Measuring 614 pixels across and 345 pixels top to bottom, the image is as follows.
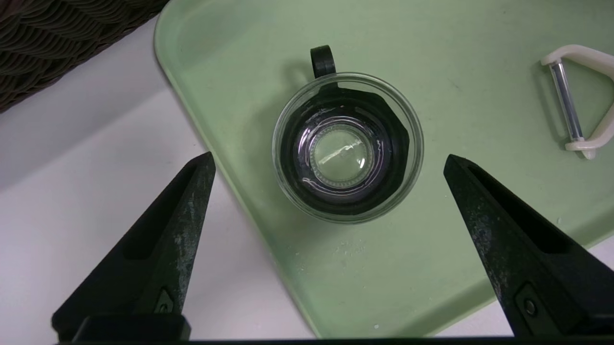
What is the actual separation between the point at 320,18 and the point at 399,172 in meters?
0.117

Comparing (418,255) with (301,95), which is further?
(418,255)

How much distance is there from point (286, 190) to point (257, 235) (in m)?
0.063

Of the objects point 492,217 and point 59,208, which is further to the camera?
point 59,208

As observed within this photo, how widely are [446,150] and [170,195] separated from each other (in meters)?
0.171

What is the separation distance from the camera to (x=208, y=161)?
11.1 cm

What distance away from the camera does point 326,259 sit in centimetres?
20.1

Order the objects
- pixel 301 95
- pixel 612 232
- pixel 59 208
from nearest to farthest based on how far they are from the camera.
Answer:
1. pixel 301 95
2. pixel 612 232
3. pixel 59 208

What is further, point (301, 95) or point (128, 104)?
point (128, 104)

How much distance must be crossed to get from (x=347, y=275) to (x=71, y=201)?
0.197 m

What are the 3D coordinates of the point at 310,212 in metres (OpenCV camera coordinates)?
(0.002, 0.019, 0.156)

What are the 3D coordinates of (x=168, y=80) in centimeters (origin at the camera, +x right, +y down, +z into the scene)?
(-9.6, -6.5, 21.4)

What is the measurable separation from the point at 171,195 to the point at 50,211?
188 millimetres

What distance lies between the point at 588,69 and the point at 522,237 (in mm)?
192

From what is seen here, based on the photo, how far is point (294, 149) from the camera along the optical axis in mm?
174

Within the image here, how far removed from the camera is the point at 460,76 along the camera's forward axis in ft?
0.656

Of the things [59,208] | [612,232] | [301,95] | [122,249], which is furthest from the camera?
[59,208]

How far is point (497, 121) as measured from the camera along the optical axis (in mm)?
198

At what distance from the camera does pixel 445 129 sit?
0.199 meters

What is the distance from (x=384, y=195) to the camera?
0.539 ft

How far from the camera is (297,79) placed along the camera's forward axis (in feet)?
0.676

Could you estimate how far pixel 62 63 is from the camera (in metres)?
0.201

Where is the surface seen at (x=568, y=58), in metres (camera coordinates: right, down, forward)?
(0.167, -0.074, 0.195)
